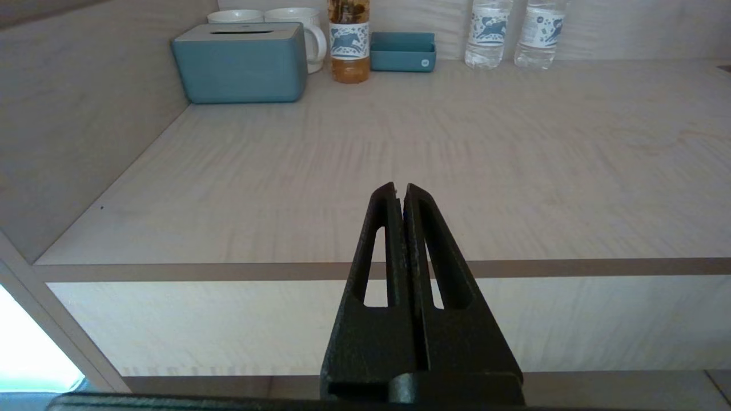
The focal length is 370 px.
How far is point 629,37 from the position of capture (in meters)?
0.629

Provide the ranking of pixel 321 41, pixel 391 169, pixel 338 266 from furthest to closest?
pixel 321 41 > pixel 391 169 > pixel 338 266

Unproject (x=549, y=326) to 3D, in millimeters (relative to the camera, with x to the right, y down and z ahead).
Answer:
(145, 92, 293)

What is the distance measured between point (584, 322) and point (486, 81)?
0.395 metres

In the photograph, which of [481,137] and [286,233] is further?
[481,137]

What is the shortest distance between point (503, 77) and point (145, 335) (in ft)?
1.882

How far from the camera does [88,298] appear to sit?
276 millimetres

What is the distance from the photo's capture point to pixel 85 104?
1.047 feet

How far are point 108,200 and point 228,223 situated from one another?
0.402 ft

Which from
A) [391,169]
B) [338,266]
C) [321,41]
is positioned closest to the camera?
[338,266]

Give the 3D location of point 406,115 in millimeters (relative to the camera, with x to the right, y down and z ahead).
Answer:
(50, -119, 463)

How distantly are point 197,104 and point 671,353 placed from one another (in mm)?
587

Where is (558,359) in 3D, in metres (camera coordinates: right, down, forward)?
(0.169, 0.131, 0.325)

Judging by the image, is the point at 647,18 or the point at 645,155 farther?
the point at 647,18

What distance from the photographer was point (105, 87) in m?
0.342

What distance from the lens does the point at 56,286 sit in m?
0.269

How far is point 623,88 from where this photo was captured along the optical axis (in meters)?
0.532

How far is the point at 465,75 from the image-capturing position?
23.02 inches

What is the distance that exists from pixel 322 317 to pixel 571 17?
0.633 meters

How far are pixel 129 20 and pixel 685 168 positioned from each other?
568 mm

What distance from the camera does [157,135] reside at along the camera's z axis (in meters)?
0.423

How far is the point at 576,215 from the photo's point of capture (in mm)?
299

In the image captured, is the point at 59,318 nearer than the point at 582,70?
Yes
